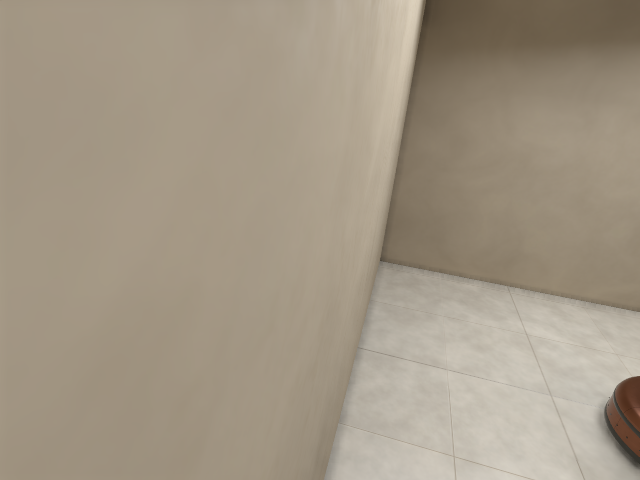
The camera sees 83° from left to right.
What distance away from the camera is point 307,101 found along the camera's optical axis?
295mm

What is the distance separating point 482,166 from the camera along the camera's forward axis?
2510 millimetres

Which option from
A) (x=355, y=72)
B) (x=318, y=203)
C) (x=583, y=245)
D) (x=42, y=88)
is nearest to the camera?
(x=42, y=88)

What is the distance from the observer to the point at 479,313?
2.422 m

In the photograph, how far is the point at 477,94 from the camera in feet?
7.715

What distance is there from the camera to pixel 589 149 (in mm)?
2309

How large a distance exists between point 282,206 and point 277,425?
269 millimetres

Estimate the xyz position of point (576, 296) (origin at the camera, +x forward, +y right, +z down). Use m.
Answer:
(2.686, 1.894, 0.417)

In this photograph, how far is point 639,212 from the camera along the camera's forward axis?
237.2 centimetres

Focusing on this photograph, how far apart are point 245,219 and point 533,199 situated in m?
2.757

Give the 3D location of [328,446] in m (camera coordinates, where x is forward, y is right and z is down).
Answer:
(1.247, 0.029, 0.708)

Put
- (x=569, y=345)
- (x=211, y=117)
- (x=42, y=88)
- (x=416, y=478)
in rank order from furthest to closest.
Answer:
1. (x=569, y=345)
2. (x=416, y=478)
3. (x=211, y=117)
4. (x=42, y=88)

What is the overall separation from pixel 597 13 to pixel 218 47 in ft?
9.031

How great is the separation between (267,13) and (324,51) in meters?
0.129

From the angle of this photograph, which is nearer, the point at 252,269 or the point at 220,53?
the point at 220,53

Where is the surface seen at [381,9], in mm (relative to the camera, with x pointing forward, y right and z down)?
(582, 98, -369)

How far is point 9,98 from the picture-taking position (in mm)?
82

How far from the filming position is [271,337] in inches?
12.66

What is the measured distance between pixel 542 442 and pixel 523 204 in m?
1.550

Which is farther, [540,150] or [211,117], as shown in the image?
[540,150]

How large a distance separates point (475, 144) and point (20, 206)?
8.890 feet

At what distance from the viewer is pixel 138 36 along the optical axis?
0.114 m

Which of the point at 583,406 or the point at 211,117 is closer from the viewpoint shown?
the point at 211,117
